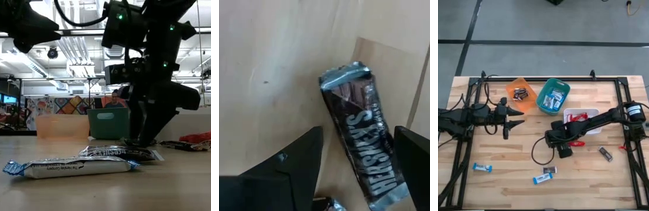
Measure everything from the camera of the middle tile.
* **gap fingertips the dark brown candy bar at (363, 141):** 0.9 centimeters
